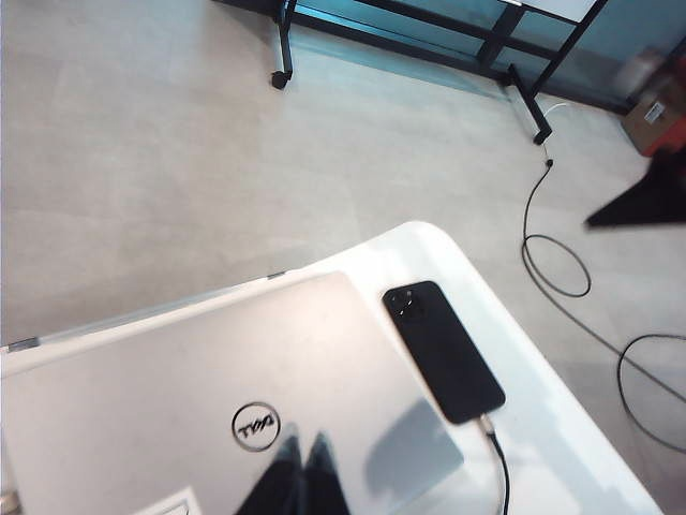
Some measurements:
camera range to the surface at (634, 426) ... 149.5 cm
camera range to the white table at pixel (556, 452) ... 51.6 cm
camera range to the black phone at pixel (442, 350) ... 53.0 cm
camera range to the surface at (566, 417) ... 54.8 cm
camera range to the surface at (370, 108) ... 200.1 cm
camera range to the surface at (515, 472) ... 48.5 cm
